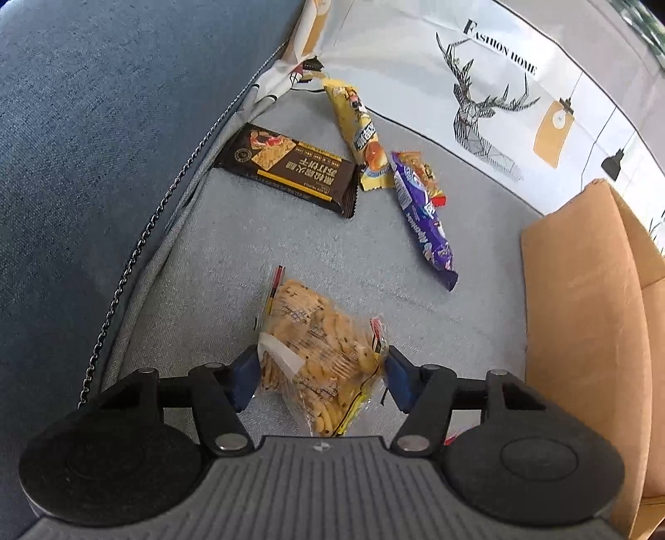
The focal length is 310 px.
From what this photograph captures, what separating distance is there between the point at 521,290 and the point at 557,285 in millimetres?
46

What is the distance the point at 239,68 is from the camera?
0.193 metres

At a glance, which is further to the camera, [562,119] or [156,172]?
[562,119]

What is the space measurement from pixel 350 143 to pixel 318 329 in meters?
0.188

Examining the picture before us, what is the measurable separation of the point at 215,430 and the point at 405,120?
1.191 feet

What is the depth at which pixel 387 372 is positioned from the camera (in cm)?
12.7

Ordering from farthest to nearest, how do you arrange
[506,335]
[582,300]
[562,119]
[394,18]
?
[562,119] → [394,18] → [506,335] → [582,300]

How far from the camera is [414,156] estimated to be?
28.5cm

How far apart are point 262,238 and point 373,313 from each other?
0.094 metres

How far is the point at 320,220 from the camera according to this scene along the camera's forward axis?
233 millimetres

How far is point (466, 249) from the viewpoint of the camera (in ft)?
0.881

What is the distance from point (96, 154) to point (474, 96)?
1.506 feet

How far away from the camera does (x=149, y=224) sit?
0.156 m

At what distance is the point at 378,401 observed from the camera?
189 millimetres

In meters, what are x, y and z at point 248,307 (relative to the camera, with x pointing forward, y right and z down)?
(0.189, -0.047, 0.019)

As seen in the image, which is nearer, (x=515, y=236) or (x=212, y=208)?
(x=212, y=208)

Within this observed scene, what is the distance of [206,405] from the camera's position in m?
0.073

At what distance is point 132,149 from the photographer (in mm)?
107

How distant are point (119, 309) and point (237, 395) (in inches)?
3.83

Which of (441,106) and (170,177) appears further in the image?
(441,106)

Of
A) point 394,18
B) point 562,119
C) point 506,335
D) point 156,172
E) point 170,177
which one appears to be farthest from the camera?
point 562,119

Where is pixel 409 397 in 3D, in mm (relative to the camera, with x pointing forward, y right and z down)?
(102, 30, 43)

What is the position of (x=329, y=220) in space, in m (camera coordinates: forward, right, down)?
(0.235, 0.004, -0.044)
